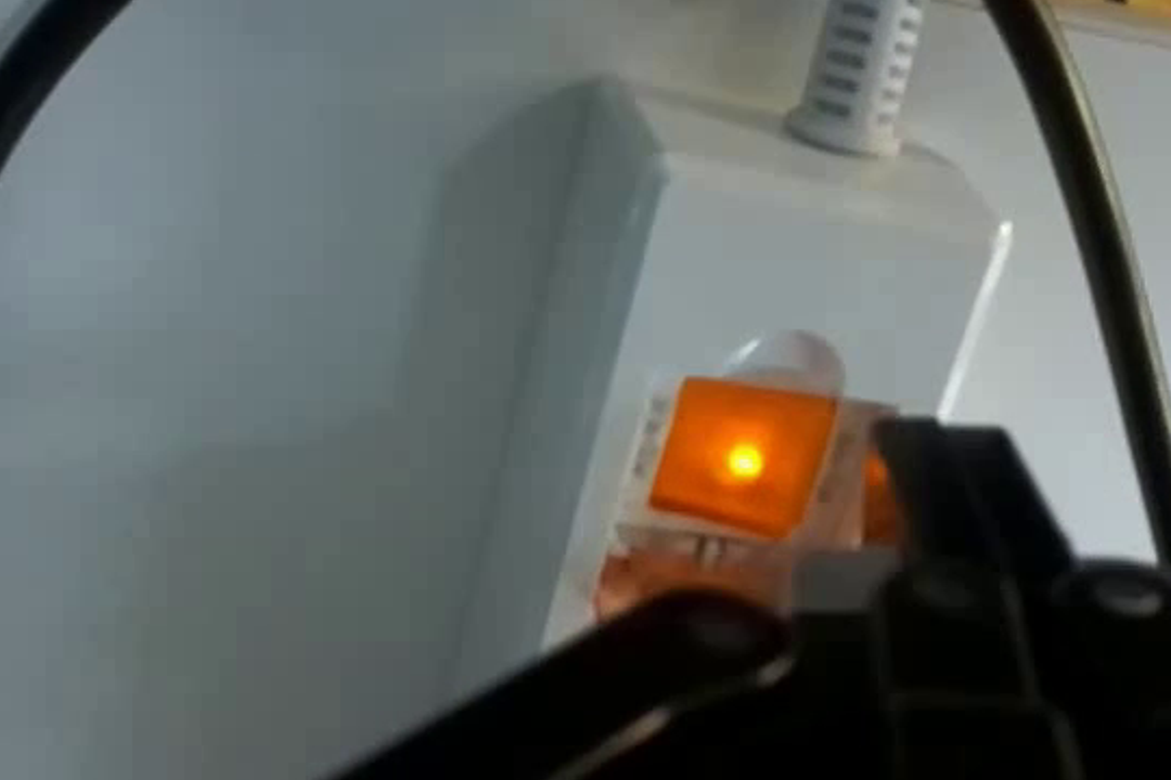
Input: Could you tell me whether the orange switch @ (744,447) would fit into a gap 10 millimeters wide? (Y/N)
Output: N.
